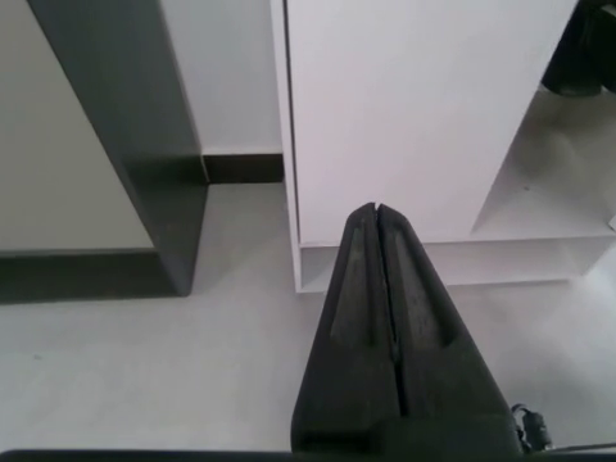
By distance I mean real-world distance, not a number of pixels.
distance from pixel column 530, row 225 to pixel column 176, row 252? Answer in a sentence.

It comes to 53.9 cm.

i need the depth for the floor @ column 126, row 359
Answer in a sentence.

I'd estimate 64.8 cm.

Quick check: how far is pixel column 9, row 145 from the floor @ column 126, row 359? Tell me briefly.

Best guess: 34.1 cm.

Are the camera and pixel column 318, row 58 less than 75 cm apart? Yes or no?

yes

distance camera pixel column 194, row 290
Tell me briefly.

72.1 cm, roughly.

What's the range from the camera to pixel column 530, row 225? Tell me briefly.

60.7 cm, roughly.

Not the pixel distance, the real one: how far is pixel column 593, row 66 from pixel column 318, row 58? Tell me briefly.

Somewhere around 34.2 cm.

